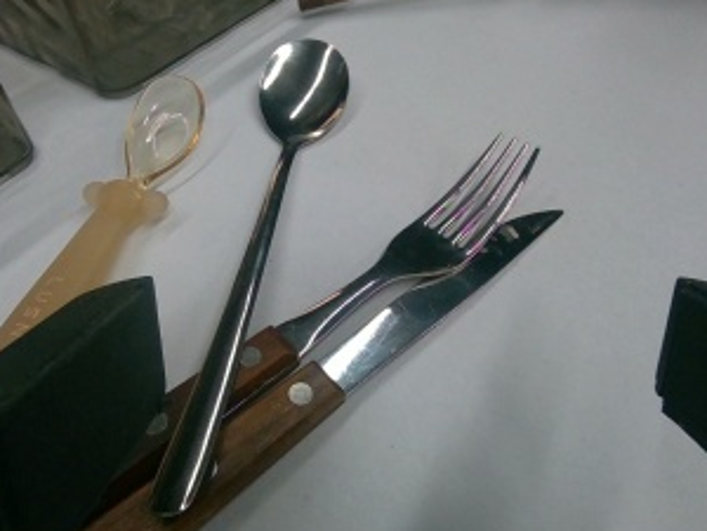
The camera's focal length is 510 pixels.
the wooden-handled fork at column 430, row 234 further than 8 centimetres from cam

Yes

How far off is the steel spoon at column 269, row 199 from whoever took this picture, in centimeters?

17.4 centimetres

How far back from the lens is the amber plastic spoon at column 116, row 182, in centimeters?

16.5 centimetres

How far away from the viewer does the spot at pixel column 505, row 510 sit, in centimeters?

12.3 centimetres

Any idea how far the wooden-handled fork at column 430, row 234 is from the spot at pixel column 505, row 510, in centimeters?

8.5 centimetres

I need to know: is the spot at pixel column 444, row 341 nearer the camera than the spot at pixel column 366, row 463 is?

No

